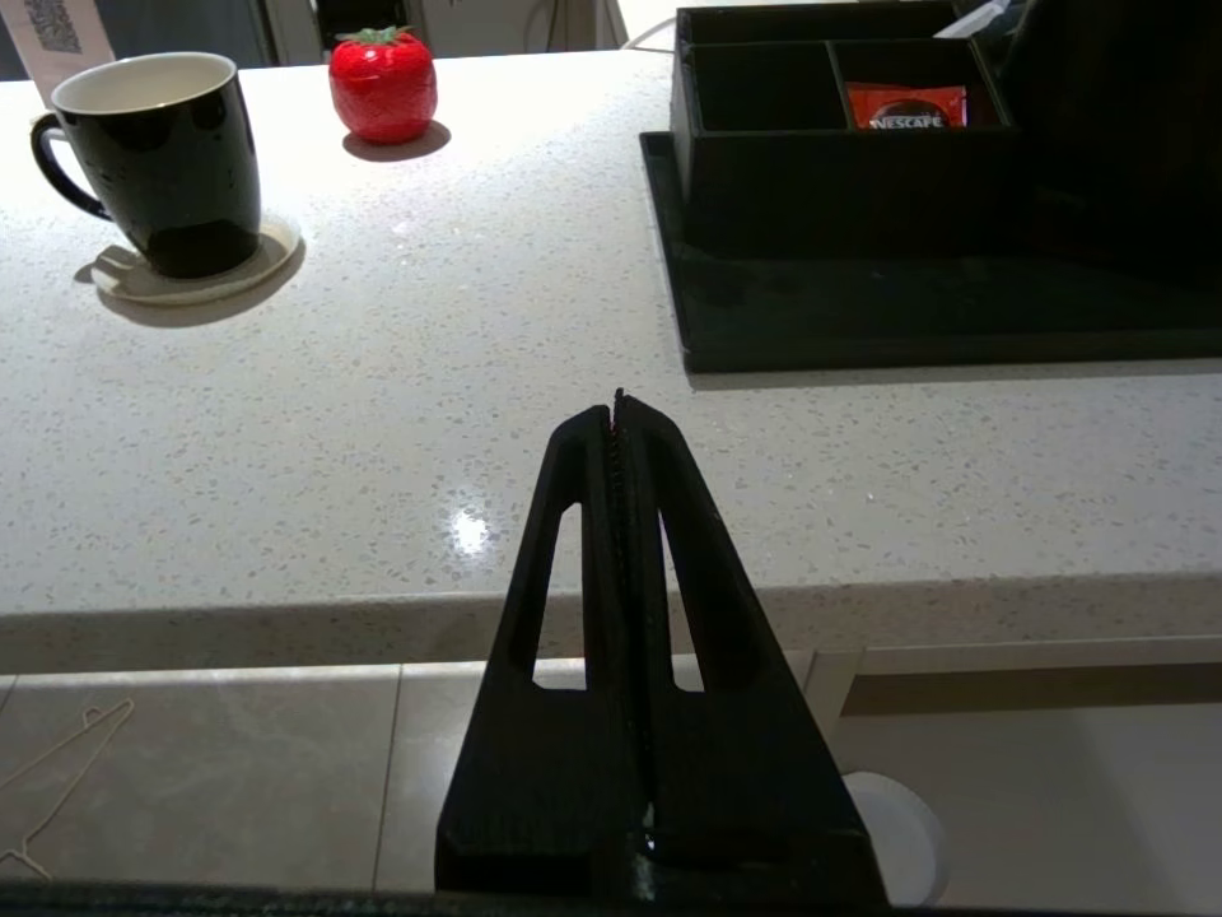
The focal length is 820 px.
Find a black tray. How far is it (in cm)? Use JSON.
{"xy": [824, 313], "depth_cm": 38.2}
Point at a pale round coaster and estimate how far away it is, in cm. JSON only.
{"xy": [127, 278], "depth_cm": 45.1}
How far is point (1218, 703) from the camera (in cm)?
110.9
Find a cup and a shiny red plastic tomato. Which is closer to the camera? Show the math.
Cup: at (150, 116), depth ≈ 38.0 cm
Shiny red plastic tomato: at (382, 71), depth ≈ 53.6 cm
Comparison: 38.0 < 53.6
Answer: cup
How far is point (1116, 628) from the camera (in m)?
0.281
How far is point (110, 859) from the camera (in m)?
1.047
